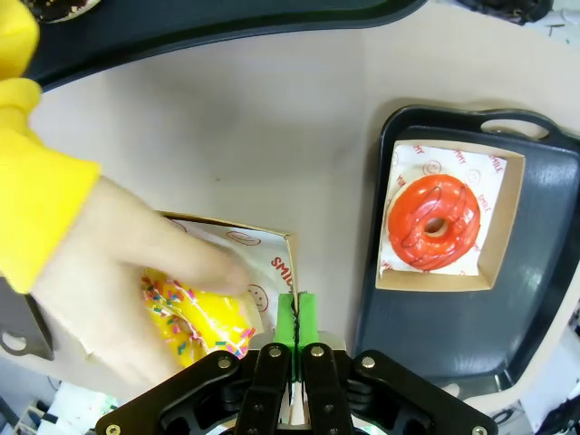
### How far does the point at (339, 179) lie from the point of view of this shot?
30.7 cm

### How far does the point at (392, 16) lie from the point of view of this shot?
23.3 cm

### How far does the yellow sprinkled donut at (207, 320) lie from the point of view of this shot?
17.2 cm

### How far does the point at (430, 28) lie from the point of view of this shot?
24.1 cm

### How far does the point at (486, 255) lie from the point of view of this shot?
30.5 cm

